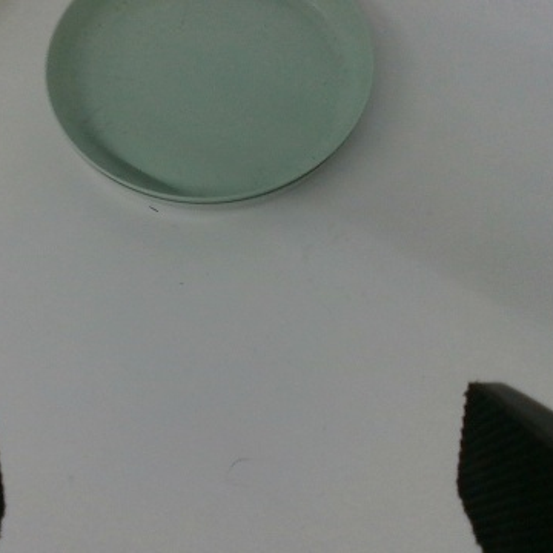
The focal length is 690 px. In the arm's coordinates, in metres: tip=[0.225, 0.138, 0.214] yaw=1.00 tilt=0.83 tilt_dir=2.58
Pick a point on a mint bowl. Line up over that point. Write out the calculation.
Mint bowl: pixel (212, 92)
Going straight down, the gripper lands: below the image
Gap right in the image ≈ -0.003 m
Gap up in the image ≈ 0.261 m
Image right, in the arm's axes = (cos(yaw), sin(yaw)) = (cos(1.00), sin(1.00)) = (0.540, 0.841)
Image up, in the arm's axes = (-sin(yaw), cos(yaw)) = (-0.841, 0.540)
Move = gap right * image right + gap up * image up = -0.003 * (0.540, 0.841) + 0.261 * (-0.841, 0.540) = (-0.221, 0.138) m
Target = tip + move = (0.225, 0.138) + (-0.221, 0.138) = (0.004, 0.276) m
Distance to move = sqrt((-0.221)^2 + 0.138^2) = 0.261 m
Lined up to begin with (within 0.02 m)? 0.261 >= 0.02, so no
